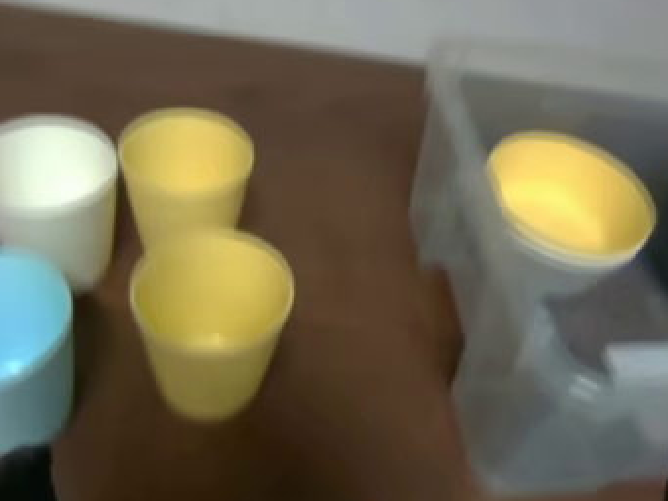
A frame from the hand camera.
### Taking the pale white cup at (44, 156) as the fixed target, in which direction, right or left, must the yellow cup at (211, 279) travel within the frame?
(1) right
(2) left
2

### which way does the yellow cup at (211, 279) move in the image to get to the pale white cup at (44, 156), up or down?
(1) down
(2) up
2

